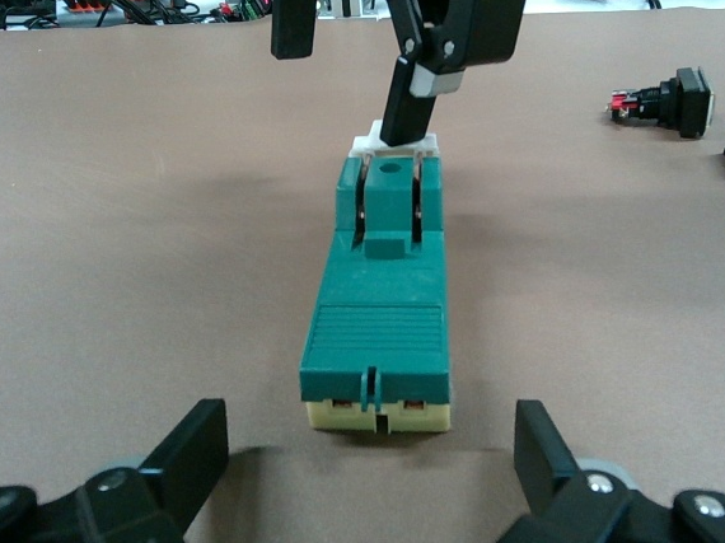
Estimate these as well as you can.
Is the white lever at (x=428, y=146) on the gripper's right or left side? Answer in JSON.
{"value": "right"}

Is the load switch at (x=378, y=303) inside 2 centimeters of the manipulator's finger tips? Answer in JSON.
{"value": false}

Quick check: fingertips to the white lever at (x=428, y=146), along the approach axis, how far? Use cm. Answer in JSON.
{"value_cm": 6.1}

